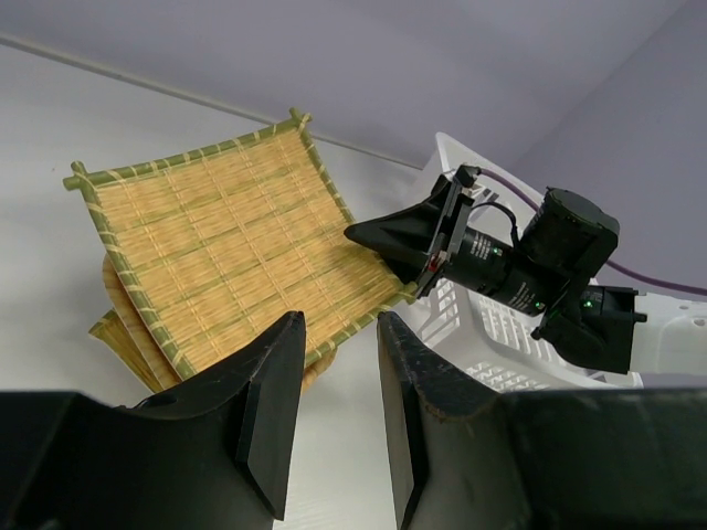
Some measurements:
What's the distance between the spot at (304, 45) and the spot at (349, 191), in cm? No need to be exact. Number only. 23
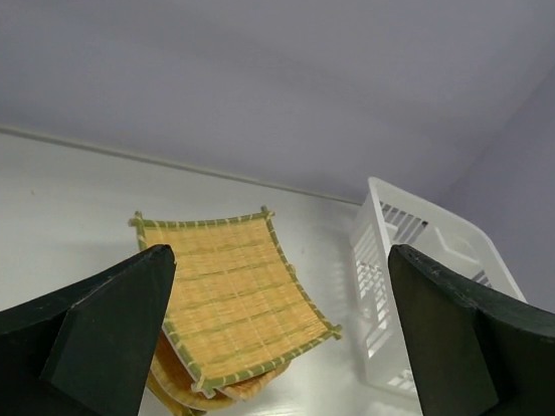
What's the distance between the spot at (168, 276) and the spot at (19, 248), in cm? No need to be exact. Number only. 48
